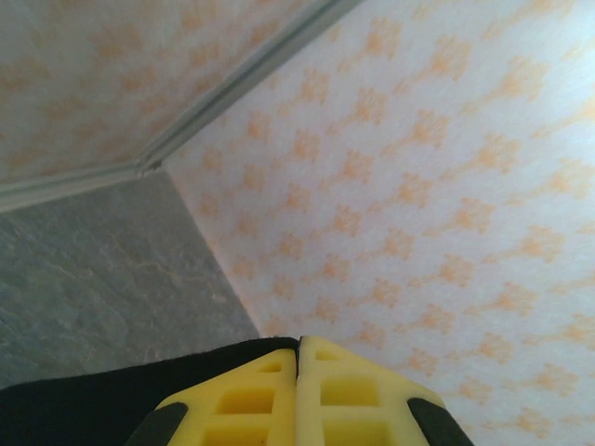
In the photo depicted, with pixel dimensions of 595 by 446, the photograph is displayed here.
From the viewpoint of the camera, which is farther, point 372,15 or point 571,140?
point 372,15

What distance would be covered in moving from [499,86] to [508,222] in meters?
0.185

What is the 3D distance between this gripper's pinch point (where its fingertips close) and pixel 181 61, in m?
0.472

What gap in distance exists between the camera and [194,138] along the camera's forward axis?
2.304 feet

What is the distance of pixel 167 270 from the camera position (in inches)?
25.36

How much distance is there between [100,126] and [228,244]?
322 mm

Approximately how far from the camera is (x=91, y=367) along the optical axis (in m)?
0.490

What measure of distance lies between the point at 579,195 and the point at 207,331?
0.606 meters

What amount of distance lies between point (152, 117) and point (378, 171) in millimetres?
375

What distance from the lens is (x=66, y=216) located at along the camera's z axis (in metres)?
0.542

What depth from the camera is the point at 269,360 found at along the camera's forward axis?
0.268 feet

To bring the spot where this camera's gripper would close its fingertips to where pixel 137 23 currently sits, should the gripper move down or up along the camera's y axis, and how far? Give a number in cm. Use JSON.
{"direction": "up", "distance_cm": 23.0}

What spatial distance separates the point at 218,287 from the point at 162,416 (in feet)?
2.236

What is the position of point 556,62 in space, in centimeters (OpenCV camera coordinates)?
(31.8, -19.5, 43.8)

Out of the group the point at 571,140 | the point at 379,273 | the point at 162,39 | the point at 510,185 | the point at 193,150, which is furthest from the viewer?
the point at 193,150

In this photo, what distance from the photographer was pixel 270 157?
25.42 inches

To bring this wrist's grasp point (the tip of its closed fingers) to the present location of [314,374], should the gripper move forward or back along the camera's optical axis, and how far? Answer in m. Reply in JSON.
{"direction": "back", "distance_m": 0.021}

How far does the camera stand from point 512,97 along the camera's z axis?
0.467 meters

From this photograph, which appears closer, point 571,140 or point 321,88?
point 571,140

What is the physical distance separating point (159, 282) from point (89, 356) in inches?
6.24

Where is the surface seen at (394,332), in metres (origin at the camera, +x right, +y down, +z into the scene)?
(0.180, 0.192, 0.645)

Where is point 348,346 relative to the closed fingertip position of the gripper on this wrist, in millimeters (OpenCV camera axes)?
(104, 199, 603)

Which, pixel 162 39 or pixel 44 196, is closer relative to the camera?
pixel 162 39

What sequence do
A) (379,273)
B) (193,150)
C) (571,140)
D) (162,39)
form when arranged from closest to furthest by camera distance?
(162,39), (571,140), (379,273), (193,150)

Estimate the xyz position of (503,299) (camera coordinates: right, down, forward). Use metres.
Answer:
(0.318, 0.115, 0.549)

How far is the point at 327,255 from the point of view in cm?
65.6

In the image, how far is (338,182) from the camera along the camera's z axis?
0.605 meters
